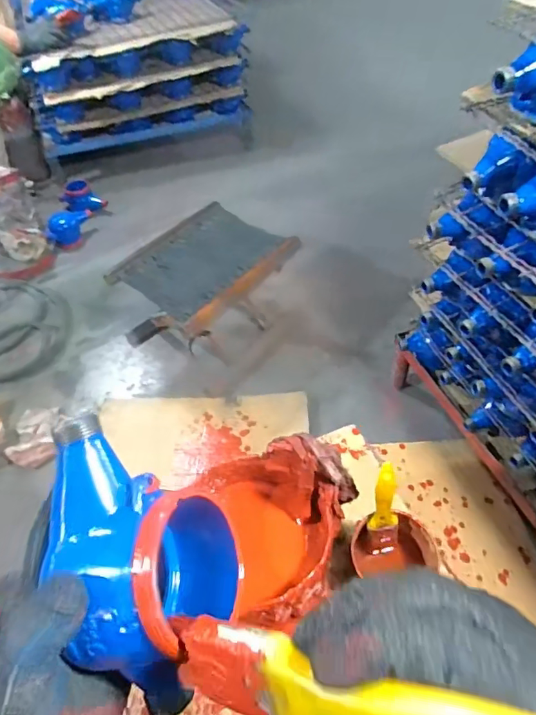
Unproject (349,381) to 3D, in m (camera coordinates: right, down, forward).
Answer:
(0.185, 0.053, 1.099)

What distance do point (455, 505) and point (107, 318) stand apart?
88.5 cm

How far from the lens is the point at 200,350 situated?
1102 mm

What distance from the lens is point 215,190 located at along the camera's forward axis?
169.3 cm

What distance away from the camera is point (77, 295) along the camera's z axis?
126.5cm

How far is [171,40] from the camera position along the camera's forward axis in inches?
58.32

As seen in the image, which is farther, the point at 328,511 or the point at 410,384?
the point at 410,384

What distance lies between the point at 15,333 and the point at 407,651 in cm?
124.6

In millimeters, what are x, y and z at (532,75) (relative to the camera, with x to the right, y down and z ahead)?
(294, -314, 539)

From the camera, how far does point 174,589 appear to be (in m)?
0.283

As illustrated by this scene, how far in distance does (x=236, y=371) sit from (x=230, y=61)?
1054mm

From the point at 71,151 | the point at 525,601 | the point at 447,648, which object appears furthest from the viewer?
the point at 71,151

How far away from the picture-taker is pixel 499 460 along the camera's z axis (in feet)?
2.671

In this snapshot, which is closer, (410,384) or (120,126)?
(410,384)

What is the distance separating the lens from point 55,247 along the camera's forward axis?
54.85 inches

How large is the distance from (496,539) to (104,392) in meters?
0.836

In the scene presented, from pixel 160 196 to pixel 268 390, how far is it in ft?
3.072

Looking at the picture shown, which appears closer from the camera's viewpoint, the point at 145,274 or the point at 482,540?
the point at 482,540

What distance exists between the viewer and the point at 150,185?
5.548 ft

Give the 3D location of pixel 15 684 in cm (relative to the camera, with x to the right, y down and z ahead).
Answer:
(-10.8, 14.0, 20.8)

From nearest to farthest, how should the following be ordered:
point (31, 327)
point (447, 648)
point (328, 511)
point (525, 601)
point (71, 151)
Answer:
point (447, 648) → point (328, 511) → point (525, 601) → point (31, 327) → point (71, 151)

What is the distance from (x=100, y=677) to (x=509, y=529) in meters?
0.809

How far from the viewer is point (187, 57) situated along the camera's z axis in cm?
154.4
